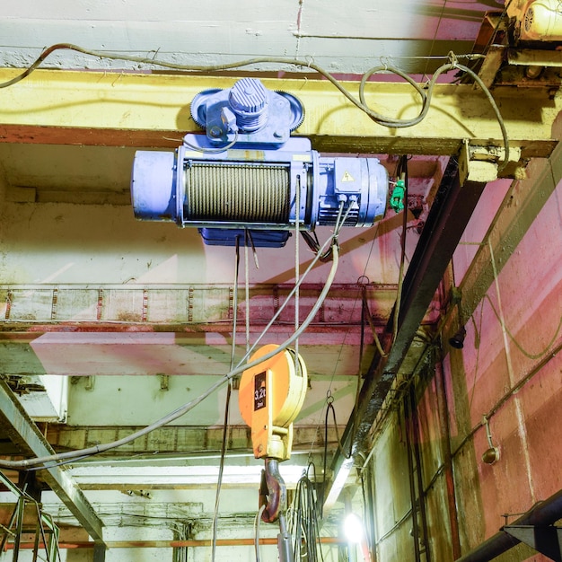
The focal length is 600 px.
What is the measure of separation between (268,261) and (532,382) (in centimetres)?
260

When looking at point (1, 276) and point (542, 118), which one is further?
point (1, 276)

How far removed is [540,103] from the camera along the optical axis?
299 cm

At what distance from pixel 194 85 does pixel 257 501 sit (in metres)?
8.61

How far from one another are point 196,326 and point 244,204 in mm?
2471

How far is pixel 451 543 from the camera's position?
4938 mm

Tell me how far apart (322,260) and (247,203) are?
0.69 meters

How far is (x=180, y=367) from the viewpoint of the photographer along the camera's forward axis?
5.88 metres

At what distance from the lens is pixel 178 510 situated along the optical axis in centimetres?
1029

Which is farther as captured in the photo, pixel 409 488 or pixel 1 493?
pixel 1 493

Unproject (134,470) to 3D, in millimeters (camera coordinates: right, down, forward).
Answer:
(-1999, 2586, 8172)

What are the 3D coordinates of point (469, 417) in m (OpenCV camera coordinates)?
(1.46, 1.07, 4.67)

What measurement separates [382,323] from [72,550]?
7.95m

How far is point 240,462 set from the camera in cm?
829

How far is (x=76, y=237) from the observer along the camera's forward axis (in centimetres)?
543

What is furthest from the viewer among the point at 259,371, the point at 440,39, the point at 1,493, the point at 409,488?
the point at 1,493

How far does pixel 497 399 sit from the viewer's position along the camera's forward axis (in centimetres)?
408

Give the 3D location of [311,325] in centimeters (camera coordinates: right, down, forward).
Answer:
(26, 38, 513)

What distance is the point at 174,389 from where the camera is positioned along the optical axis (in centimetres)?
859

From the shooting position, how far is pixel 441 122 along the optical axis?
299 centimetres

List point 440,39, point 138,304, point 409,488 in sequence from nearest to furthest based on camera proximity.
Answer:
point 440,39 < point 138,304 < point 409,488

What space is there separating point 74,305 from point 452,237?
128 inches
